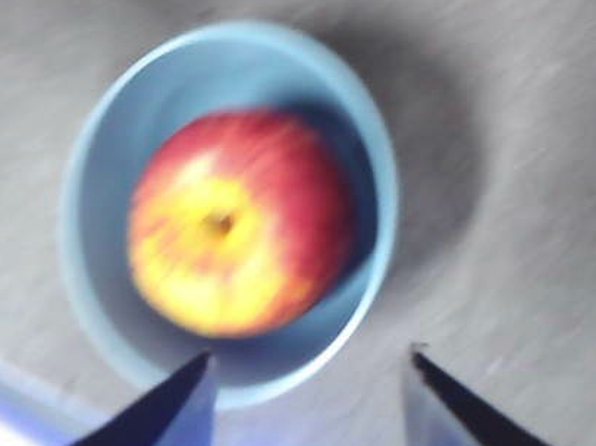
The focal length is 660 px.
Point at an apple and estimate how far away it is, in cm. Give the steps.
Position in the image: (241, 238)
Endpoints: (240, 110), (240, 336)
Apparent size = 336 − 110 = 226 px
True size ≈ 7.2 cm
Distance = focal length × true size / apparent size = 660 × 7.2 / 226 = 21.0 cm
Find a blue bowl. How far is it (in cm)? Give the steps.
Position in the image: (232, 65)
Endpoints: (67, 169), (391, 253)
Apparent size = √((391 − 67)² + (253 − 169)²) = 335 px
True size ≈ 11.4 cm
Distance = focal length × true size / apparent size = 660 × 11.4 / 335 = 22.5 cm
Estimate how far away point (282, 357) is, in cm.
23.3
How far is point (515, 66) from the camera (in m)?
0.233
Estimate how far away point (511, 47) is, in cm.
23.4
